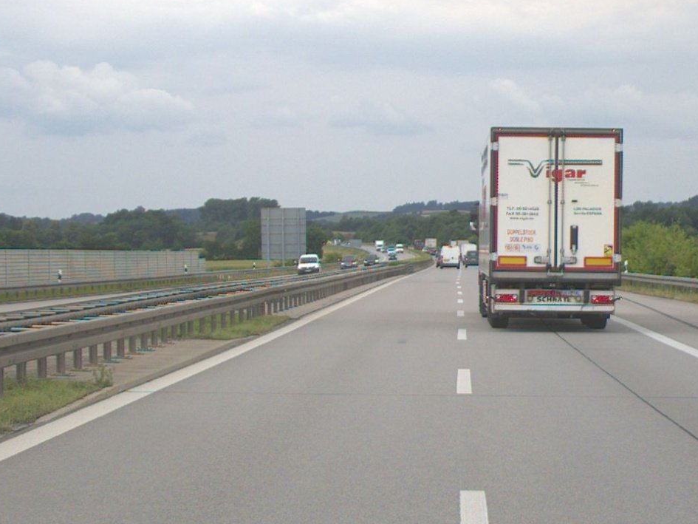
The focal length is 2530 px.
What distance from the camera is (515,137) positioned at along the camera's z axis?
48341 mm

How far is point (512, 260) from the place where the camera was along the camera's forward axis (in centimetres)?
4842

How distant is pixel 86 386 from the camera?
2616cm

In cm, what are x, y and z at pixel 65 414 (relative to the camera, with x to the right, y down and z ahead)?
(-262, 140, 2350)

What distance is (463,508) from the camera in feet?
50.5

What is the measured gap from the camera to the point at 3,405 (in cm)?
2449

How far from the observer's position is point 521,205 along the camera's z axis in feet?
159

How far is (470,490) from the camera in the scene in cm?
1658

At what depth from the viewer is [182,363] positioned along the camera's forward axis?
3349 cm

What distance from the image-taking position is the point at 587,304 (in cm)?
4879
